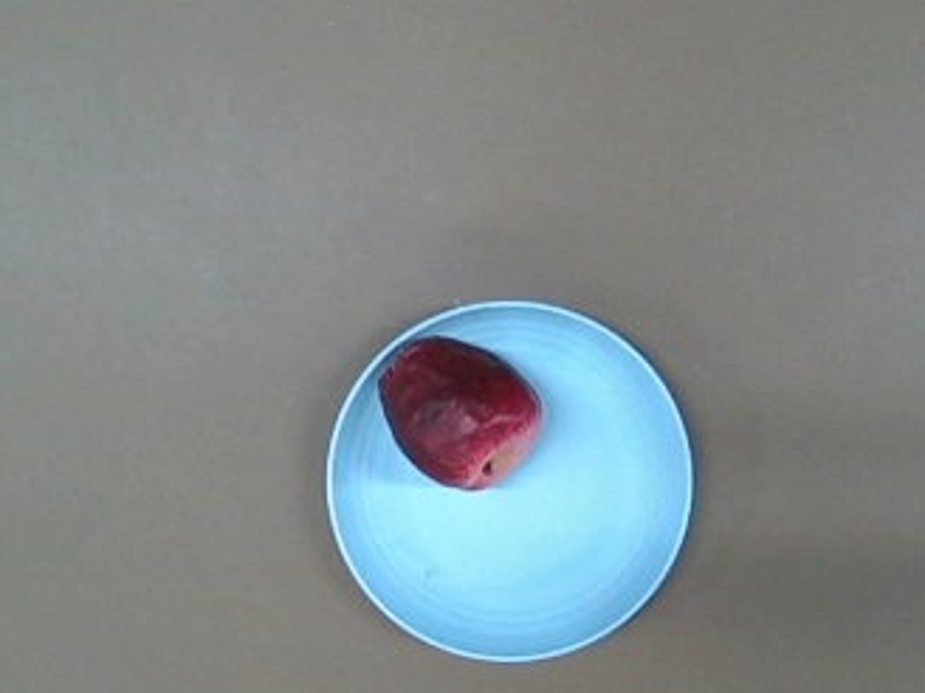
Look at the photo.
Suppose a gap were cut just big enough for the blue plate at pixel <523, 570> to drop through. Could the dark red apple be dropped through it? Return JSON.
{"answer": "yes"}

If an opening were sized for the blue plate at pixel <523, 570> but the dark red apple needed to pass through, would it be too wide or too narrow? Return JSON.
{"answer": "too wide"}

